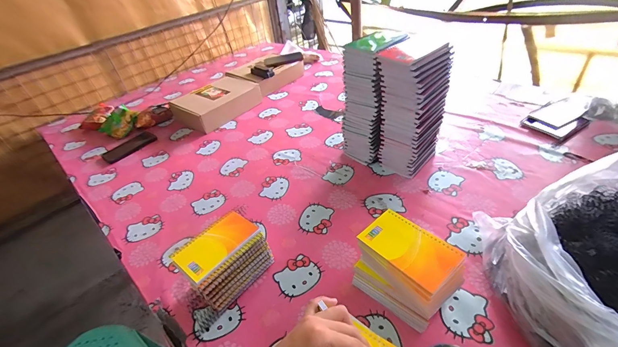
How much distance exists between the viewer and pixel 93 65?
1357mm

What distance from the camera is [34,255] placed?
1.451 meters

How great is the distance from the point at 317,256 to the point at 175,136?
0.729 m

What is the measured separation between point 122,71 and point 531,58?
197.0 centimetres

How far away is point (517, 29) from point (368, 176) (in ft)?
4.240

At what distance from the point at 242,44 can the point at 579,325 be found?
189.7cm

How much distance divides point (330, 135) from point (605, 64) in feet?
4.290

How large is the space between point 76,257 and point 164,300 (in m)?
1.392

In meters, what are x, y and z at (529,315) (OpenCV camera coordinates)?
(0.281, 0.180, 0.378)

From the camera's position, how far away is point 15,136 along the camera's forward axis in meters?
1.257

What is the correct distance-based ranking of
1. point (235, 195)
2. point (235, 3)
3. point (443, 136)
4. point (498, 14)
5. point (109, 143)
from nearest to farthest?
1. point (235, 195)
2. point (443, 136)
3. point (109, 143)
4. point (498, 14)
5. point (235, 3)

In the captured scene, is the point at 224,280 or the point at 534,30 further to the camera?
the point at 534,30

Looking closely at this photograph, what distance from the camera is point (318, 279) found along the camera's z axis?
1.778 feet

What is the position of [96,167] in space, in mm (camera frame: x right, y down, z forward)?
(-685, -19, 959)

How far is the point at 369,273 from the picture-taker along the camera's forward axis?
0.490 m

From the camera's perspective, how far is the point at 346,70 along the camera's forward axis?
68.1 centimetres

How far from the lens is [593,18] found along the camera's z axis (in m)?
1.253

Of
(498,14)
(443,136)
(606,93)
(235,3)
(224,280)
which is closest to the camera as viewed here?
(224,280)

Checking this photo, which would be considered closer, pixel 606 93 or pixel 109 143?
pixel 109 143

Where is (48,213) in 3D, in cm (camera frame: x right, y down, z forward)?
(-124.4, 19.3, 142.2)

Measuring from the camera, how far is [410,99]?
1.897 ft

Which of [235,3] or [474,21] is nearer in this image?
[474,21]

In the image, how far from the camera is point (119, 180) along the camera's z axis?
0.884 metres
